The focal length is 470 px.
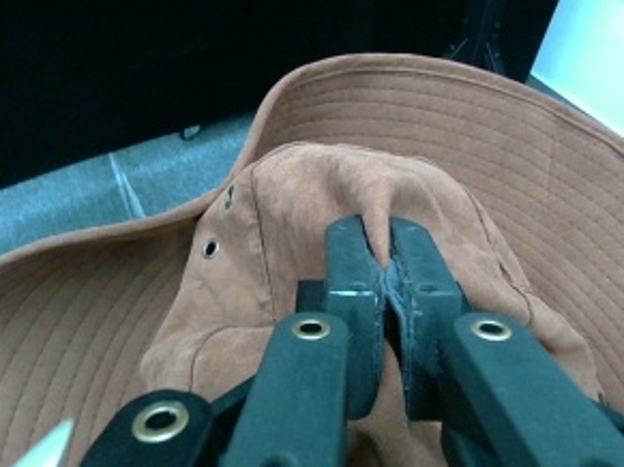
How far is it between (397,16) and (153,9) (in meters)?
0.677

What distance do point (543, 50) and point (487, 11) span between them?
303 millimetres

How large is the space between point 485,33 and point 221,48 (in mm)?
750

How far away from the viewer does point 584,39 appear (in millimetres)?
1302

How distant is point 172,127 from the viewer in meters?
1.421

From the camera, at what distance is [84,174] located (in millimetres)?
1531

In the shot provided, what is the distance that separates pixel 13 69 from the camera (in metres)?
1.072

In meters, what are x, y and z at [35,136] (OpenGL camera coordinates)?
(-0.712, 0.252, -1.221)

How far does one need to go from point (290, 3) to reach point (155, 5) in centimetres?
35.6

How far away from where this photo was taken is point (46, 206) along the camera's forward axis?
4.751 ft

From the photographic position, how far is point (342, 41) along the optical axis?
4.535ft

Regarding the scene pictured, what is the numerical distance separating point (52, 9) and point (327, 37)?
0.707 meters

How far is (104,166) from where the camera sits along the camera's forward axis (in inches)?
61.11

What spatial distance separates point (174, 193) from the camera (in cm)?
147.2

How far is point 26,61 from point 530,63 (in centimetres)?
132.0

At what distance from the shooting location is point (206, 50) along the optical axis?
4.177ft

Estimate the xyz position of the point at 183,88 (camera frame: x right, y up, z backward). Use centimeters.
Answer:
(-36.4, 41.2, -133.1)

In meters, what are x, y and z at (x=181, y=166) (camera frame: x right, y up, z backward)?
(-0.428, 0.223, -1.547)
